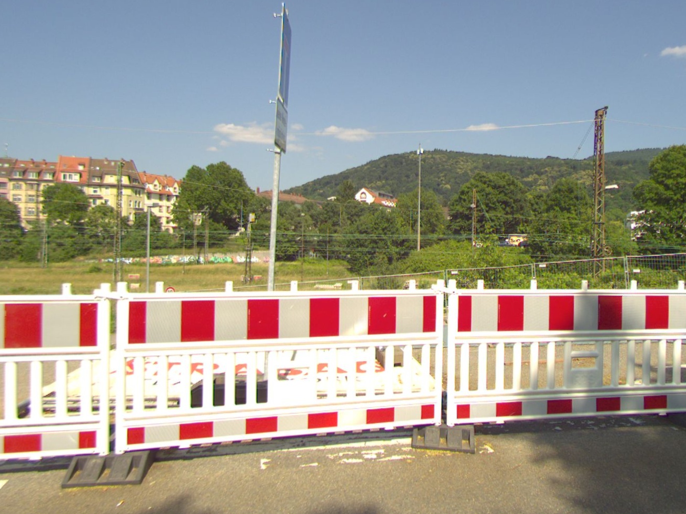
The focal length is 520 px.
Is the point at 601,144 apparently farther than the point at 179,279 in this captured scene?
No

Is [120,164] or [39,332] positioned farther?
[120,164]

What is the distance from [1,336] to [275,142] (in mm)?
30304

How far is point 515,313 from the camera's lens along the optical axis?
2126 centimetres

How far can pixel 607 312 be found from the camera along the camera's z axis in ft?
61.2

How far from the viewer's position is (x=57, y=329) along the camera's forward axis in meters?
28.2

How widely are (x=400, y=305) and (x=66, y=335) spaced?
1705 centimetres

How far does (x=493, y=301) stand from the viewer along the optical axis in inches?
980

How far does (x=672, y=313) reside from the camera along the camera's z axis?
1784cm

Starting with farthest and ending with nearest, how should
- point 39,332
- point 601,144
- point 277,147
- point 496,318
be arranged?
point 601,144, point 39,332, point 496,318, point 277,147

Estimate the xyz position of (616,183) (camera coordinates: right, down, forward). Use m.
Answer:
(17.47, -4.53, 32.35)

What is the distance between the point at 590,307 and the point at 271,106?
20307 mm

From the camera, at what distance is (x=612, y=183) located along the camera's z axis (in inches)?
1280

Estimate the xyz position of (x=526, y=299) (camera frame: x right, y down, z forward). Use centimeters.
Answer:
(858, 193, 2412)

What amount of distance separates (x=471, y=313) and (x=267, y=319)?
32.0 feet

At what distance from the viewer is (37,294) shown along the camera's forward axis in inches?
2371

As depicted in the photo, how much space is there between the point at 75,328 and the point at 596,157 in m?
32.5

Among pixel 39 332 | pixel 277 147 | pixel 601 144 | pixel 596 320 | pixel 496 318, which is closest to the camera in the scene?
pixel 277 147

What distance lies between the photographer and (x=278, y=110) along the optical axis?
11.7 feet

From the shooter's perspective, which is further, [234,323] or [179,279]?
[179,279]

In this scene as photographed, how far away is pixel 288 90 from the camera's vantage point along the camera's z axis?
3.43 meters

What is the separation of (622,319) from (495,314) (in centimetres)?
494

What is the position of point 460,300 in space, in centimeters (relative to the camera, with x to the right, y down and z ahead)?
(575, 204, 2530)
